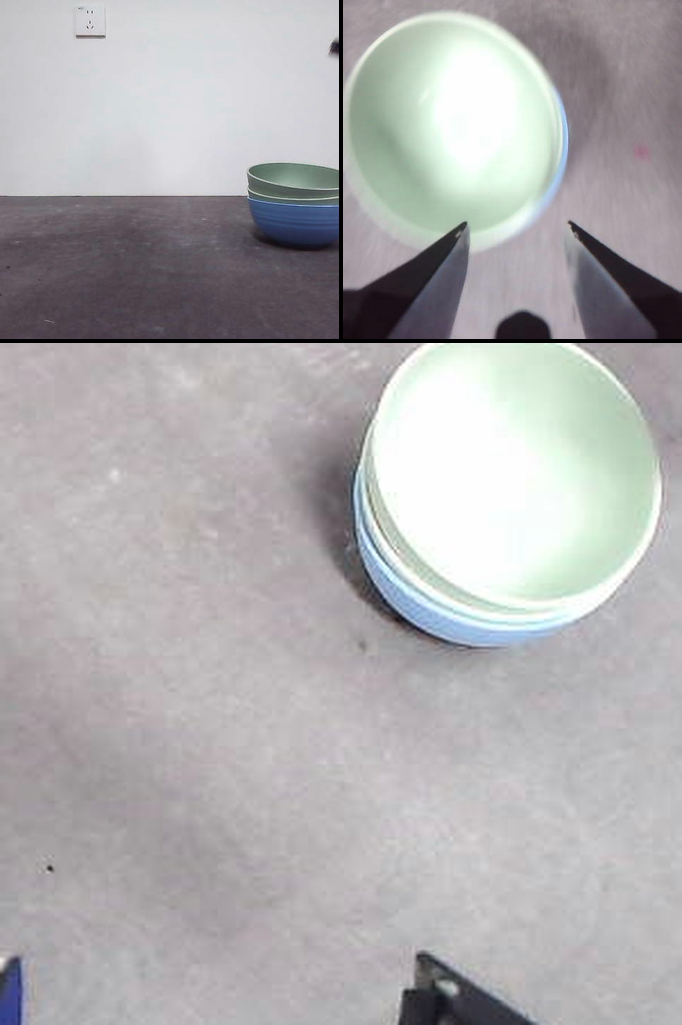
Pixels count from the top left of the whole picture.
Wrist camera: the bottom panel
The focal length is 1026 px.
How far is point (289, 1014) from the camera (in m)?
0.454
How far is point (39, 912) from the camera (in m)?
0.465
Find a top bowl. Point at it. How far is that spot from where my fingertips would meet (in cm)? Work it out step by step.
Where the fingertips would meet: at (214, 992), depth ≈ 13.3 cm
Top bowl: at (513, 459), depth ≈ 53.7 cm
Ahead = object depth − fingertip depth = 53.7 − 13.3 = 40.4 cm
Right of the fingertips ≈ 15.5 cm
Down from the fingertips ≈ -19.6 cm
Distance = √(ahead² + right² + down²) = √(40.4² + 15.5² + (-19.6)²) = 47.5 cm
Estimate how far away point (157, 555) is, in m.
0.539
